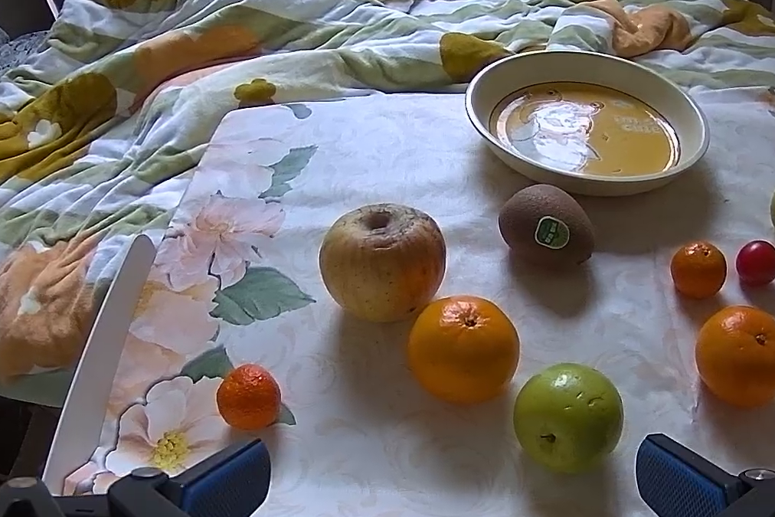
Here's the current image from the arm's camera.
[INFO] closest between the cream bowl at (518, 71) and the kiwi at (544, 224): the kiwi
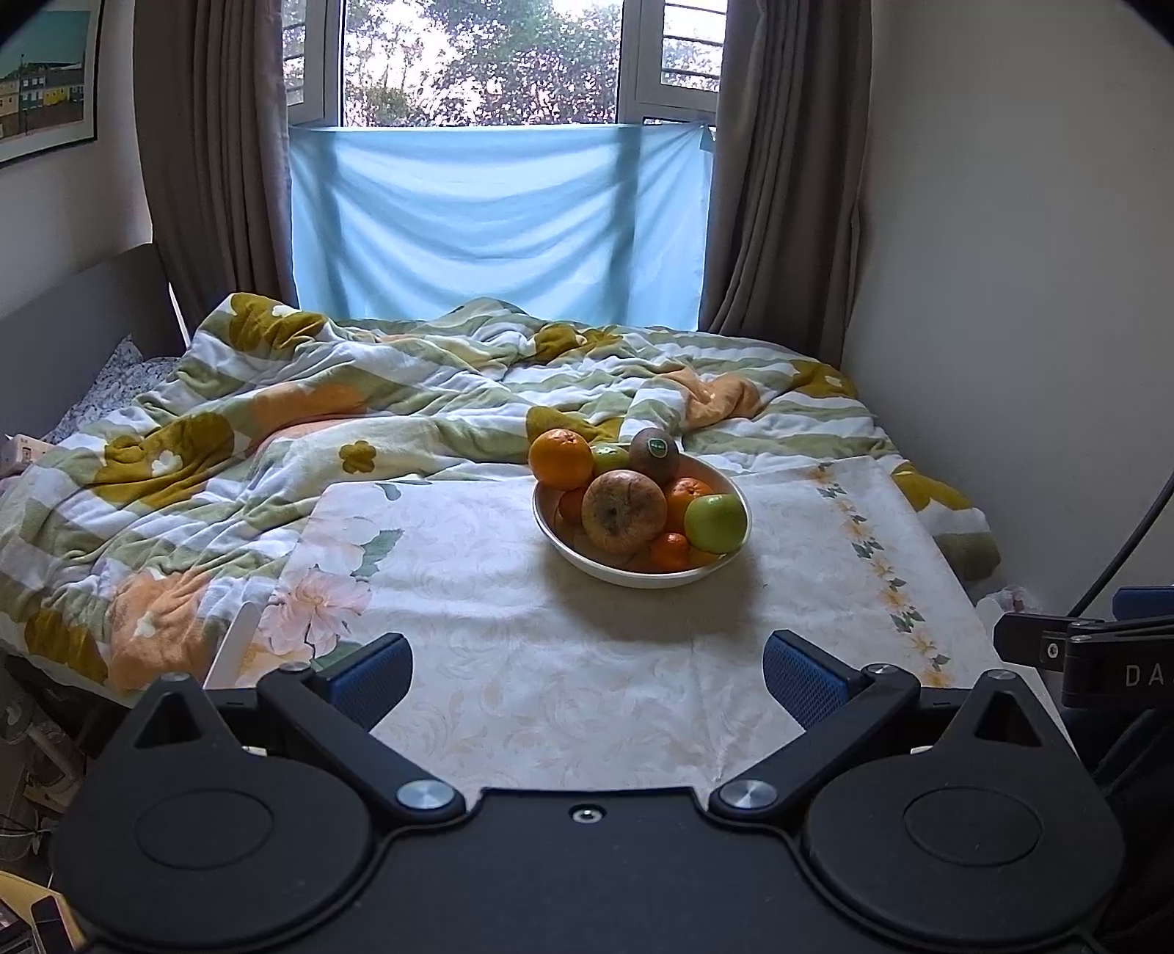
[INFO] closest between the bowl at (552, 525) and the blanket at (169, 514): the bowl
